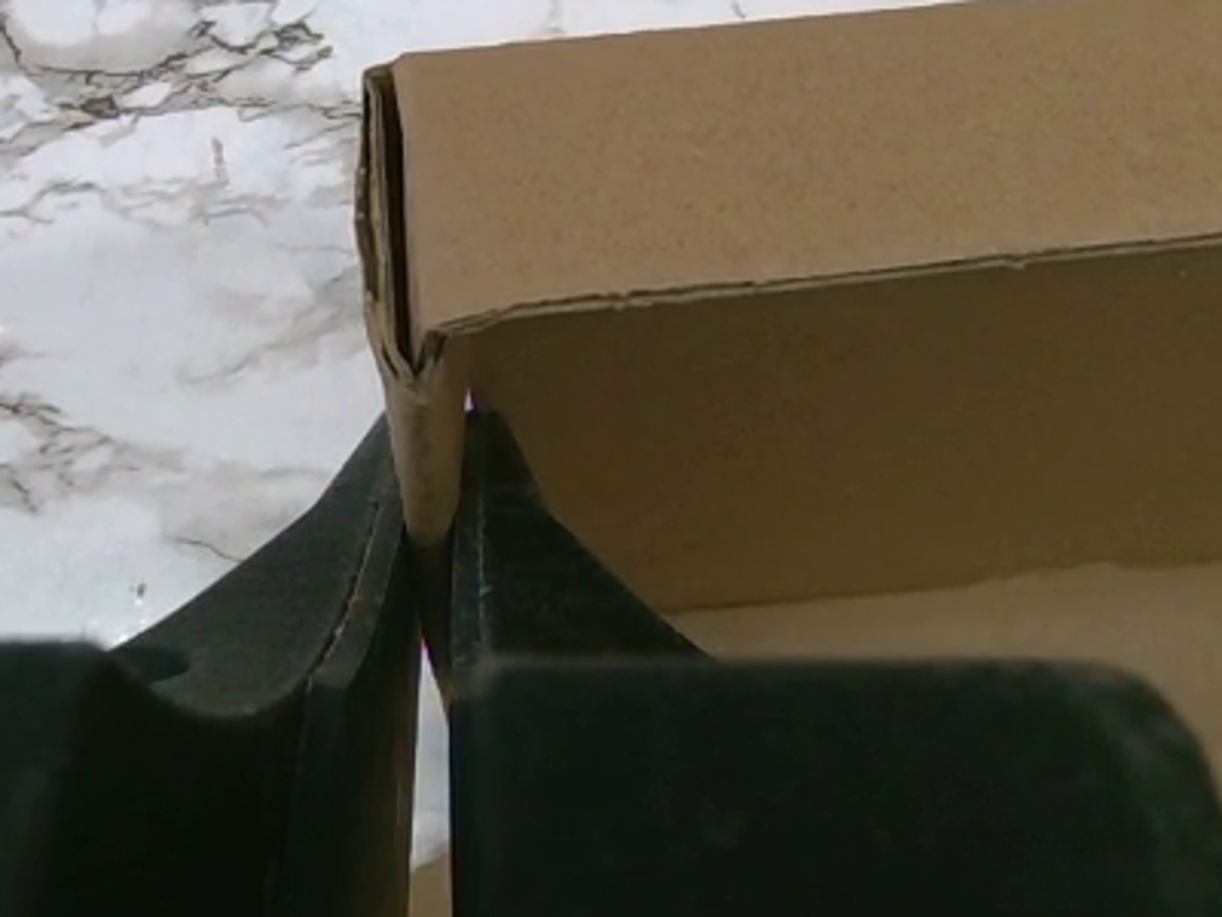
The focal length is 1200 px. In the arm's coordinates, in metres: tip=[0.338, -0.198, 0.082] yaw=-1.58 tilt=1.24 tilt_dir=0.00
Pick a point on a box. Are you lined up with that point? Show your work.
Box: pixel (921, 233)
Going straight down, the gripper lands at: (445, 443)
Error right in the picture ≈ 0.042 m
Error up in the picture ≈ 0.003 m
Picture right, in the arm's axes = (cos(yaw), sin(yaw)) = (cos(-1.58), sin(-1.58)) = (-0.009, -1.000)
Picture up, in the arm's axes = (-sin(yaw), cos(yaw)) = (1.000, -0.009)
Move = error right · picture right + error up · picture up = 0.042 · (-0.009, -1.000) + 0.003 · (1.000, -0.009) = (0.003, -0.042) m
Goal = tip + move = (0.338, -0.198) + (0.003, -0.042) = (0.341, -0.240) m
Length of the move = √(0.003² + (-0.042)²) = 0.042 m
Lined up (within 0.02 m)? 0.042 ≥ 0.02, so no
